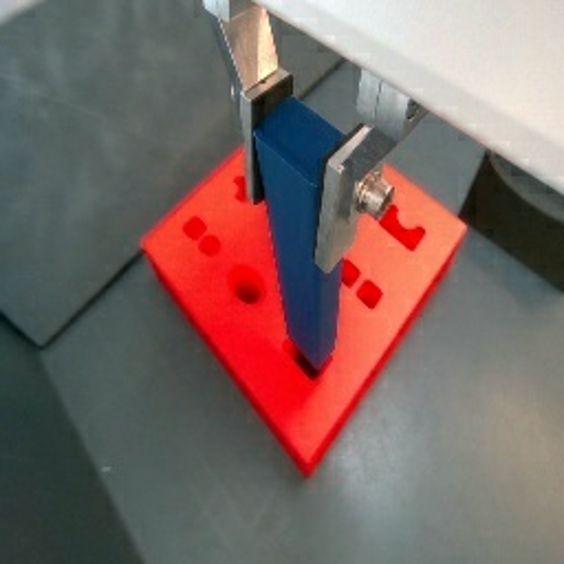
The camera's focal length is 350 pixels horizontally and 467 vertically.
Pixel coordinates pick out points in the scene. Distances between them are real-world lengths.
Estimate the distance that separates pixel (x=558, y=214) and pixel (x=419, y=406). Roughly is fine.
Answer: about 19 centimeters
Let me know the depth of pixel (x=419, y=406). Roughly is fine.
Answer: about 31 centimeters
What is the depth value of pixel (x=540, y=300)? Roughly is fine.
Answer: about 35 centimeters
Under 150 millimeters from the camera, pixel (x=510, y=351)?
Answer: nope
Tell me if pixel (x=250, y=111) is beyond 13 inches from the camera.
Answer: nope
